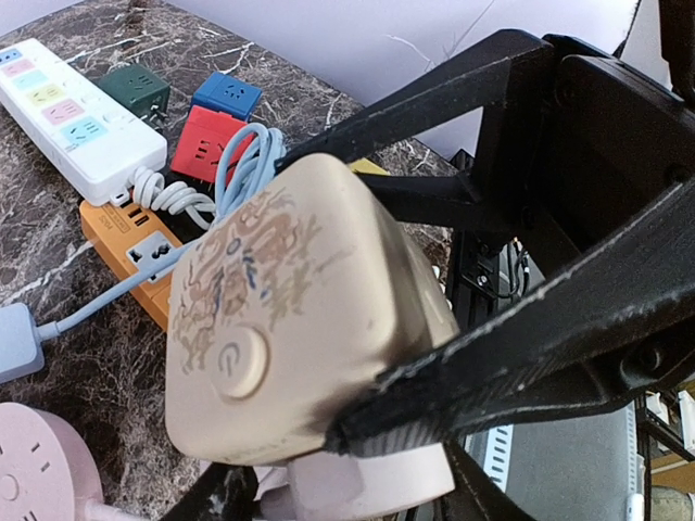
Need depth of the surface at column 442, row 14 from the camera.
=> 48.4 cm
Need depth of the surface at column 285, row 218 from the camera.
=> 7.2 cm
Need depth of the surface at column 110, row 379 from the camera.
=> 21.9 cm
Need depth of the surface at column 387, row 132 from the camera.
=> 8.7 cm
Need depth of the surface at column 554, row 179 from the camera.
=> 9.7 cm
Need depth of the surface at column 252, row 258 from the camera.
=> 7.2 cm
